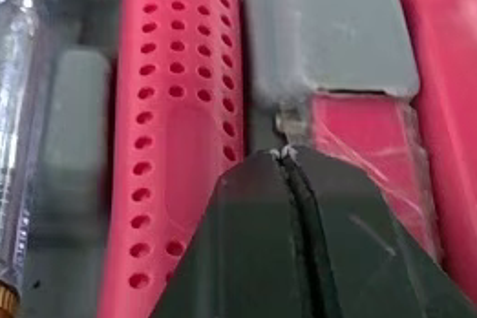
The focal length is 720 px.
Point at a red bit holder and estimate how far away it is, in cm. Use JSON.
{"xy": [180, 70], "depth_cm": 11.5}
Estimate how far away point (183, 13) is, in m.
0.121
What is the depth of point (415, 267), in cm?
6.7
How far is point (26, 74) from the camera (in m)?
0.112
